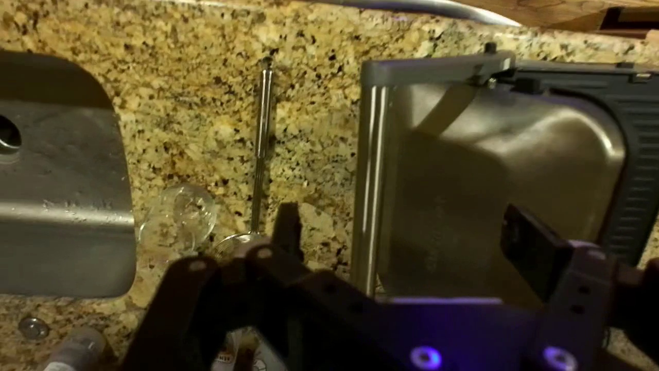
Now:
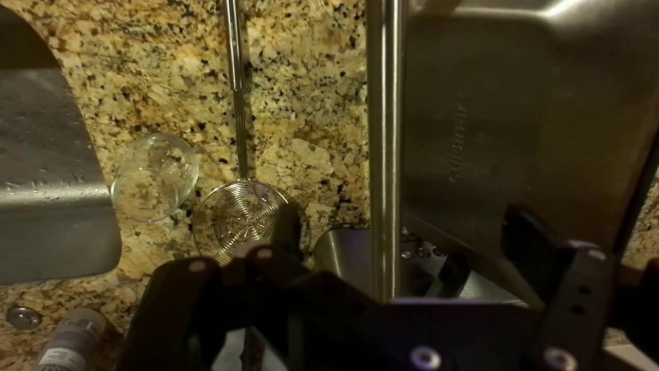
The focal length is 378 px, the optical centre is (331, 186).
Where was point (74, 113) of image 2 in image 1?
[116, 148]
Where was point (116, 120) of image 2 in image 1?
[154, 168]
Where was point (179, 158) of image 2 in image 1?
[200, 207]
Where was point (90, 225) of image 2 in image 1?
[109, 250]
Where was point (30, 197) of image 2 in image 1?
[61, 215]
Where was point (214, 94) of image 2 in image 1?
[240, 157]
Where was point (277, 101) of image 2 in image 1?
[293, 169]
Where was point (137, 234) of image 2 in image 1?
[151, 266]
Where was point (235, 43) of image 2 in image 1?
[264, 119]
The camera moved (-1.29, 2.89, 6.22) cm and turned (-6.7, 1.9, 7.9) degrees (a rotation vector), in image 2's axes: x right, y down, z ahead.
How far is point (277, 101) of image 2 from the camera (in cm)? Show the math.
In image 1: (293, 169)
Lens distortion: small
With the camera's turn undone = (293, 169) rotated by (6.7, -1.9, -7.9) degrees = (275, 131)
Shift in y = 131 - 101 = 30 px
Pixels from centre = 131 - 186 = -55 px
Depth = (focal length × move down - pixels from centre × move ahead) / shift = (378 × 2.89 - (-55) × 6.22) / 30 = (1092.42 - (-342.1)) / 30 = 1434.52 / 30 = 47.8 cm
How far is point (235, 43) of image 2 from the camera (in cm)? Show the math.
In image 1: (264, 119)
Lens distortion: small
With the camera's turn undone = (264, 119) rotated by (6.7, -1.9, -7.9) degrees = (237, 83)
Shift in y = 83 - 43 = 40 px
Pixels from centre = 83 - 186 = -103 px
Depth = (focal length × move down - pixels from centre × move ahead) / shift = (378 × 2.89 - (-103) × 6.22) / 40 = (1092.42 - (-640.66)) / 40 = 1733.08 / 40 = 43.3 cm
